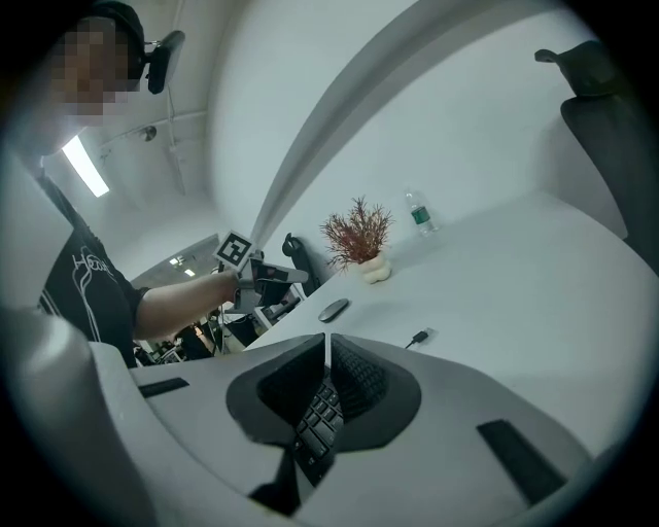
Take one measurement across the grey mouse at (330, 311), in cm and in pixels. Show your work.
Physical span: about 10.4 cm
Edge pixels: (320, 321), (345, 298)
Span in the image = sqrt((345 - 320)^2 + (321 - 298)^2) = 34 px
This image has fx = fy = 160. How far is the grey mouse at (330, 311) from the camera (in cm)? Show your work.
Depth = focal length * physical span / span in the image = 160 * 10.4 / 34 = 48.9 cm
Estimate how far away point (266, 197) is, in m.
1.101
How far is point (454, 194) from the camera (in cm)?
48.4
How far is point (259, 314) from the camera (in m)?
1.647
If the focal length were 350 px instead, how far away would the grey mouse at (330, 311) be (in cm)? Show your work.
Depth = focal length * physical span / span in the image = 350 * 10.4 / 34 = 107.1 cm
